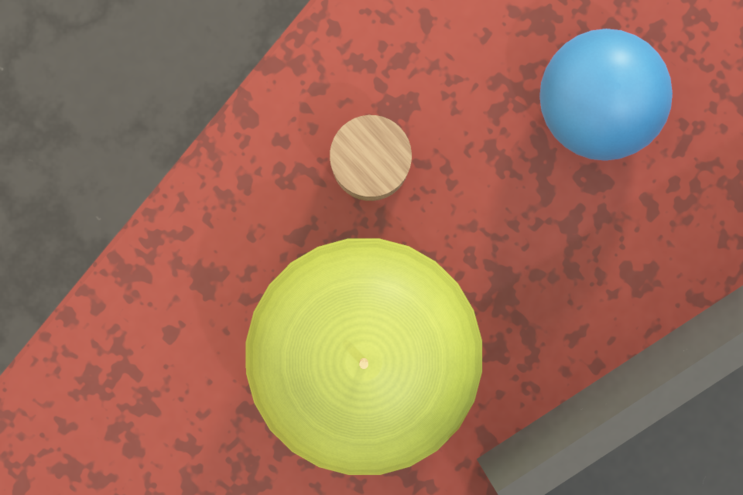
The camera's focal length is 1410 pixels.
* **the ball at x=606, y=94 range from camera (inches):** 17.4
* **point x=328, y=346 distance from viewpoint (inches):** 16.3
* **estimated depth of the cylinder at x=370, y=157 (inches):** 18.0
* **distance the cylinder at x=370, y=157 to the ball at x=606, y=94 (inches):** 3.1
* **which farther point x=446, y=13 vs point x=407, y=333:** point x=446, y=13
